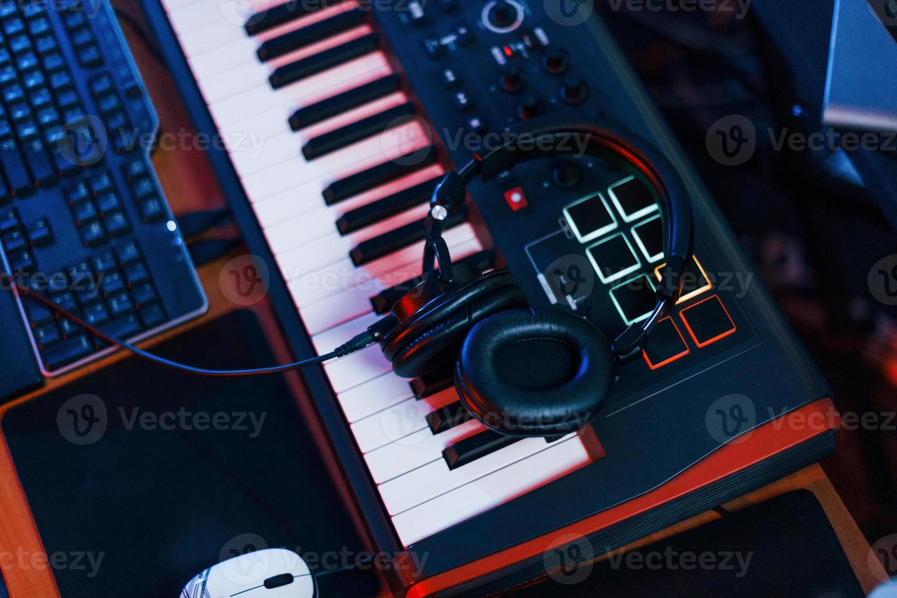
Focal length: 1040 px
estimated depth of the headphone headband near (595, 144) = 71.2 centimeters.
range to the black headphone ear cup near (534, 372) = 65.5 centimeters.
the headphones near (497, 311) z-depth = 66.4 centimeters.
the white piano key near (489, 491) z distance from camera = 70.1 centimeters.
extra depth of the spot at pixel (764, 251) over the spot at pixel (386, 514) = 24.9 centimeters.
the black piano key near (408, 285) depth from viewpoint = 74.8 centimeters.
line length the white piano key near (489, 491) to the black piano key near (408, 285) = 15.7 centimeters.
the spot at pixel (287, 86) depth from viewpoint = 81.1 centimeters.
